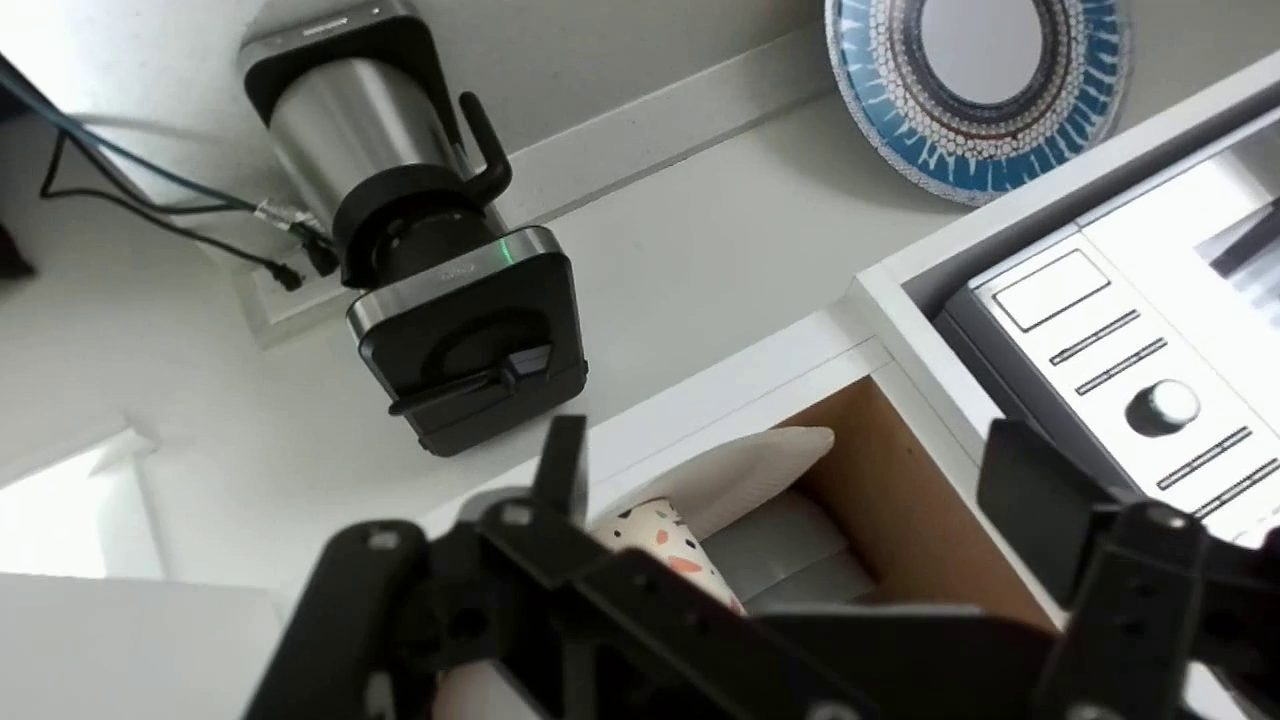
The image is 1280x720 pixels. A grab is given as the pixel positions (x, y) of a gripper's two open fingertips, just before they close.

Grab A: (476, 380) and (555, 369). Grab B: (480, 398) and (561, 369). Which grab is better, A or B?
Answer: A

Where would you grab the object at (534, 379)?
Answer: [[480, 383], [563, 353]]

